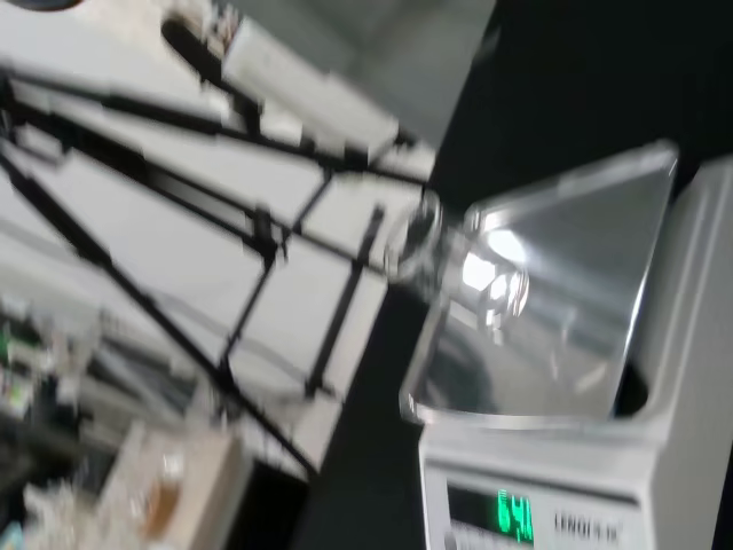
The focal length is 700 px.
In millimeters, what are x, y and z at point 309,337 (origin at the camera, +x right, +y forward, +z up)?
(-235, 2739, -241)

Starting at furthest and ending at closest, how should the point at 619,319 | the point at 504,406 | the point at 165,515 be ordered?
the point at 165,515, the point at 504,406, the point at 619,319

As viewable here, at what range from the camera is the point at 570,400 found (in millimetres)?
358

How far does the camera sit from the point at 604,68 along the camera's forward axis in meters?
0.615

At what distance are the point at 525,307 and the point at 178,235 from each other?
2.269m

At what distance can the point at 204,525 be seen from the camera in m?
1.358

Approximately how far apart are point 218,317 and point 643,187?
8.129 ft

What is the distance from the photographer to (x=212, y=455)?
1.441 m

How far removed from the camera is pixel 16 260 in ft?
8.533

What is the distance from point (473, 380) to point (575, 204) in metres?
0.126

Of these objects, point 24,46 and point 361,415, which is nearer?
point 361,415

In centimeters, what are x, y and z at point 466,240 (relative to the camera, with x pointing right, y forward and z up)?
(7.2, 51.8, 2.7)

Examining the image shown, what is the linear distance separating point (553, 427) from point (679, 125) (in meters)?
0.265

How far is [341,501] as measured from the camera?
64.3cm

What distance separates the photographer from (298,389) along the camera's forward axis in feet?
9.341

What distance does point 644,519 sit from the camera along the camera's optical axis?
0.320 m

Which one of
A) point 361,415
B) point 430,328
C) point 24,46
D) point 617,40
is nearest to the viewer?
point 430,328

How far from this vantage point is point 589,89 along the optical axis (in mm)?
618

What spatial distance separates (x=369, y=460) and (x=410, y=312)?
15.1 centimetres

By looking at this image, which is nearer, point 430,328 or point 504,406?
point 504,406

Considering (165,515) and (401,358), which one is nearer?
(401,358)

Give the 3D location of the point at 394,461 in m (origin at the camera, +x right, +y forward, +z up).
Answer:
(0.021, 0.603, -0.160)

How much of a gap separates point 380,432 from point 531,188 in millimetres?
260
